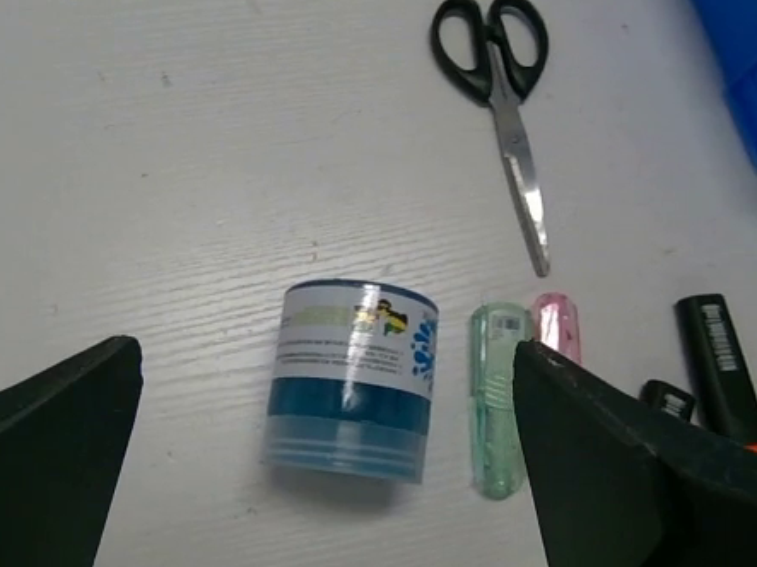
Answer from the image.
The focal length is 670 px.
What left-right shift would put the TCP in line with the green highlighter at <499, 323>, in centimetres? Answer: right by 7.4 cm
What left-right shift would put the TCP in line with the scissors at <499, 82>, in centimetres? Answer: right by 8.3 cm
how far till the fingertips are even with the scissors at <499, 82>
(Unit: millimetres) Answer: ~217 mm
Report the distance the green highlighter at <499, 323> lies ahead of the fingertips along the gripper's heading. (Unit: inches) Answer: ~3.8 in
